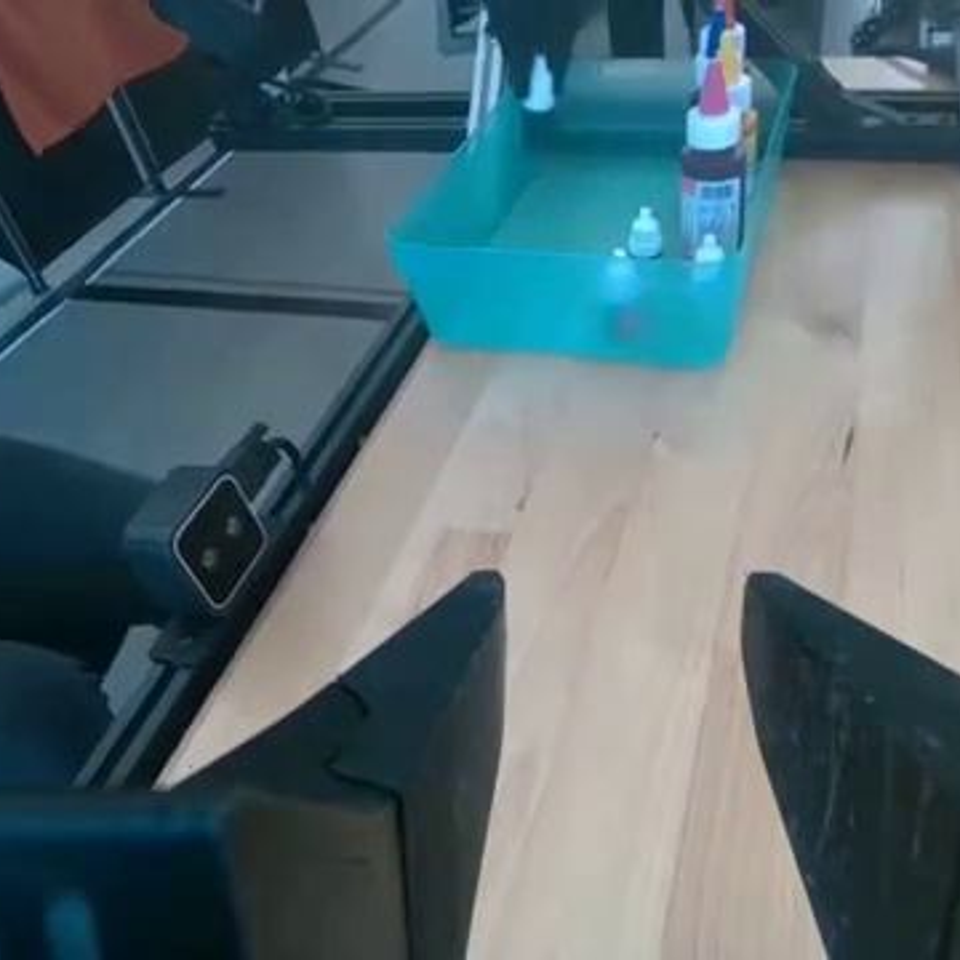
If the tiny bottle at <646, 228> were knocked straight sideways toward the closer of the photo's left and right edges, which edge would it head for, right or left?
Right.
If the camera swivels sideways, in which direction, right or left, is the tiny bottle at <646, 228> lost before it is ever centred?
Left.
